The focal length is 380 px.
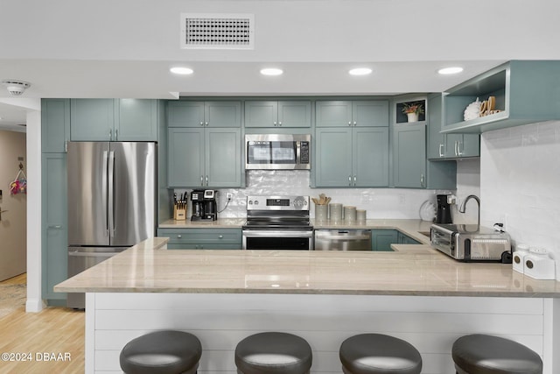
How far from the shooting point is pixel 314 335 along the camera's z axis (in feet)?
6.66

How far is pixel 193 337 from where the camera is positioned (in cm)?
183

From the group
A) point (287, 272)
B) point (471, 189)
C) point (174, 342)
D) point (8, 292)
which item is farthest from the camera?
point (8, 292)

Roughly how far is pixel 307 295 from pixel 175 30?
152 cm

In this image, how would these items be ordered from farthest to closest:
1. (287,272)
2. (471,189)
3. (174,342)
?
(471,189)
(287,272)
(174,342)

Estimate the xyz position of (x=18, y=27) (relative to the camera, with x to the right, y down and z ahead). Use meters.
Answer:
(-1.28, -0.78, 1.84)

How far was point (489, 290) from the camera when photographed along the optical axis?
5.82 feet

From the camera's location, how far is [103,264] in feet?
7.36

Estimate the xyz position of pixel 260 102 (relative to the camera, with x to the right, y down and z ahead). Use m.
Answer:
(-0.23, -0.97, 4.32)

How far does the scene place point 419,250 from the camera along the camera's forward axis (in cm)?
269

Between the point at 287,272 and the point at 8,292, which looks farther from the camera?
the point at 8,292

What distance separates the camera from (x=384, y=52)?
73.5 inches

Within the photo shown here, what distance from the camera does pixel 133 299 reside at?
6.70 ft

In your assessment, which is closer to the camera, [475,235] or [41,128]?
[475,235]

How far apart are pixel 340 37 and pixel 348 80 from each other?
37cm

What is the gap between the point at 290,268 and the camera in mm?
2168

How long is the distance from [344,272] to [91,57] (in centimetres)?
171

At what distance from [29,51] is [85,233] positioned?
256 cm

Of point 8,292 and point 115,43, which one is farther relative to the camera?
point 8,292

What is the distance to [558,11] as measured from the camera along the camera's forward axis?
1.84m

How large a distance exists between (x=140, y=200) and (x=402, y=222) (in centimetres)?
294

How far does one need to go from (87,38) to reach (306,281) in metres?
1.62

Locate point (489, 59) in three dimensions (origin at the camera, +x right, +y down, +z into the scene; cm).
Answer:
(103, -63, 186)
